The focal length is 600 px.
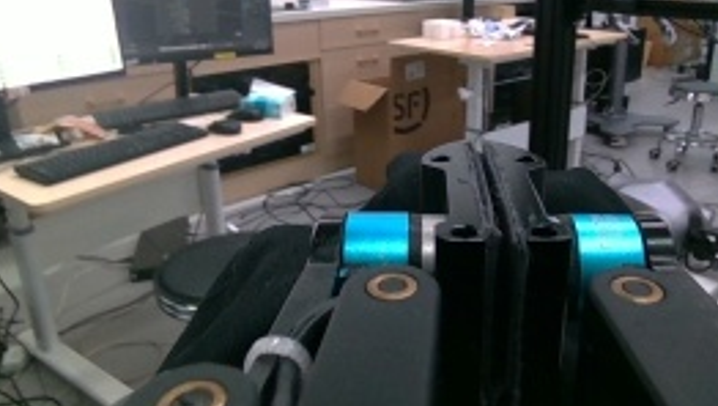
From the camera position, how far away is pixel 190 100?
184.6 centimetres

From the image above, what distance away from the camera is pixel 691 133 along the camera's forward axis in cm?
317.3

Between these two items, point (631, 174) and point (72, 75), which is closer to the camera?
point (72, 75)

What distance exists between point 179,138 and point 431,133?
1.526 metres

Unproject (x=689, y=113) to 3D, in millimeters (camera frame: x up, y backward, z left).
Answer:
(592, -3741, -2212)

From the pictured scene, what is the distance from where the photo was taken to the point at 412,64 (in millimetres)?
2663

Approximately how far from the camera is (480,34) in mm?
2574

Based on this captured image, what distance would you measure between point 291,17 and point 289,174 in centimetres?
75.2

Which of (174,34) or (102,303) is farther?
(102,303)

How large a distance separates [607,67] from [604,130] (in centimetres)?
43.5

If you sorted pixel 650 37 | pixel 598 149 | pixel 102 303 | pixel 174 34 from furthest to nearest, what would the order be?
pixel 650 37 > pixel 598 149 > pixel 102 303 > pixel 174 34

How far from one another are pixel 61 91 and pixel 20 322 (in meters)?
0.805

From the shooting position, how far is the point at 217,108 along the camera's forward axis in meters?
1.828

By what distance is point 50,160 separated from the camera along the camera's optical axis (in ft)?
4.581

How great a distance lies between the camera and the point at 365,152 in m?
2.894

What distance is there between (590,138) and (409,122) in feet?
4.810

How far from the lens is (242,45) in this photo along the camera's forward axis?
1.898 meters

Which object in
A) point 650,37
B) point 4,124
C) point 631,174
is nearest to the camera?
point 4,124

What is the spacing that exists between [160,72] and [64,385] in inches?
47.08

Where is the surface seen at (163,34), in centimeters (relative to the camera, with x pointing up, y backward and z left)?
(49.1, -174.9, 56.4)

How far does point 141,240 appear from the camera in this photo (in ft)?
7.851

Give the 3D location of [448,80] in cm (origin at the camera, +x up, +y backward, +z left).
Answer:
(58.7, -280.0, -43.1)

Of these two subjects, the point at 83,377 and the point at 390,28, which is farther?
the point at 390,28
